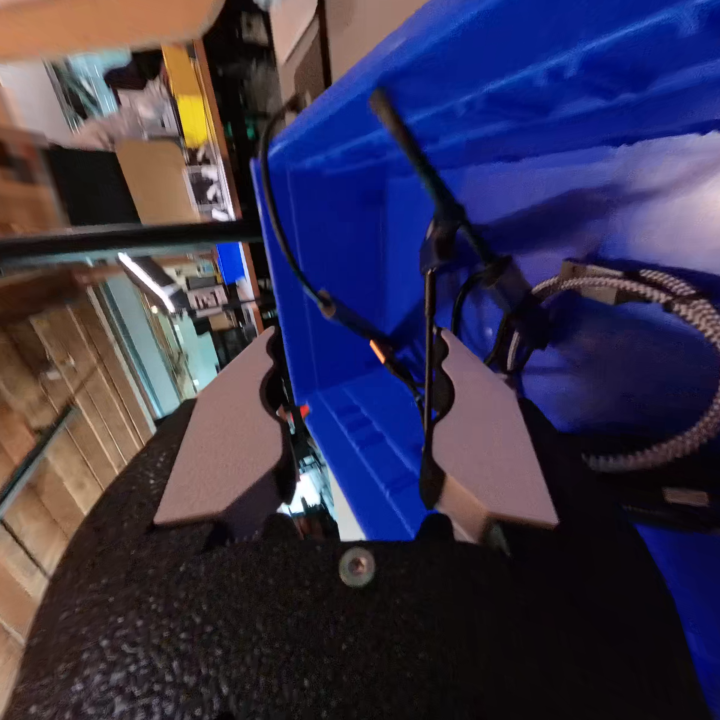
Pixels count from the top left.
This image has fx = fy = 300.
Prompt: Compare point (458, 149) with point (444, 376): which one is closer to the camera?
Response: Point (444, 376).

Prompt: Depth check: is point (57, 503) in front of point (60, 269) from the camera's point of view?
Response: Yes.

Prompt: For point (323, 453) and point (300, 375), which is farther from the camera?
Response: Point (300, 375).

Prompt: what depth is point (513, 245) at
In cm, please.
Response: Approx. 15.8 centimeters.

Prompt: Give the 3D distance separating point (323, 453) and point (60, 269). In cm, please.
Response: Approx. 644.6 centimeters.

